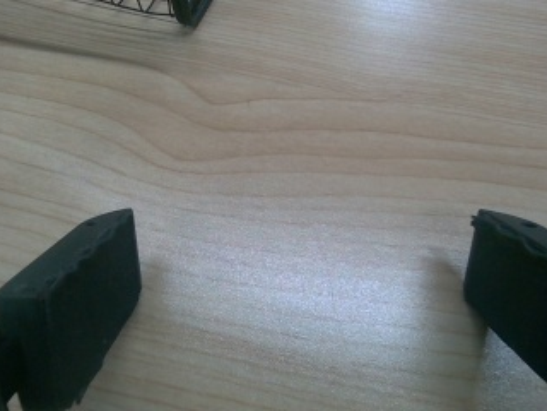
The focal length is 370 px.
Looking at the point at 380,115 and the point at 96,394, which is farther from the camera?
the point at 380,115

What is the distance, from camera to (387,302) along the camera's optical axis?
0.102 metres

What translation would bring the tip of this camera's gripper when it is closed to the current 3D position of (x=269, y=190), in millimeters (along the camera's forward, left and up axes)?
(4, 9, 11)

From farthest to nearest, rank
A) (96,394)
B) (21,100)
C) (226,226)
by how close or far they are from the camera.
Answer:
(21,100), (226,226), (96,394)

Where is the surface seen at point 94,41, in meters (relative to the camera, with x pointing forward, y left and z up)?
(0.147, 0.071, 0.065)

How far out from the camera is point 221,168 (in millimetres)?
120

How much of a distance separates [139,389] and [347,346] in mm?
53

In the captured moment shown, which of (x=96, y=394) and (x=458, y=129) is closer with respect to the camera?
(x=96, y=394)

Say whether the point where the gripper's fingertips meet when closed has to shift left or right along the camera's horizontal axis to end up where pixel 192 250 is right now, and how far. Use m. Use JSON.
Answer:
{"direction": "left", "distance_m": 0.031}

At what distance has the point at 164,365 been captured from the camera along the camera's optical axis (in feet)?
0.308

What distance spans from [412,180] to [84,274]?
0.096 m

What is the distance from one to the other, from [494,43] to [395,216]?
0.091 m

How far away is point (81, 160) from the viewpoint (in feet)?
0.398

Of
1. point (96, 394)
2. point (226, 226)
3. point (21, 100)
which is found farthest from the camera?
point (21, 100)

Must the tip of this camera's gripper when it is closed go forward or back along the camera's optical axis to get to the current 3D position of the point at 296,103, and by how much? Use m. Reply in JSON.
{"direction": "forward", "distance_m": 0.020}

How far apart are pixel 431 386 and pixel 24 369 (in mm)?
88

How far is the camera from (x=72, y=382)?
6.4 cm

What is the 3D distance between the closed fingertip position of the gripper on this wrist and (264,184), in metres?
0.018

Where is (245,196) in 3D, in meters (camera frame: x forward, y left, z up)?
(0.116, 0.009, 0.003)

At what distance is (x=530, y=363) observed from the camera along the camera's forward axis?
70 millimetres

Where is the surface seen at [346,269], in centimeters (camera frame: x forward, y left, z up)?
(10.6, -2.1, -1.8)

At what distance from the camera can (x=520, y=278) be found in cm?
7.1

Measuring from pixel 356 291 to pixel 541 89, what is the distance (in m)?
0.106

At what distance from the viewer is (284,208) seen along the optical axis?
0.114 m

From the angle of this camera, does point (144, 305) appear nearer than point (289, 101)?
Yes

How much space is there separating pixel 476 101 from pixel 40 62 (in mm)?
164

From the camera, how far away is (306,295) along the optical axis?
0.102m
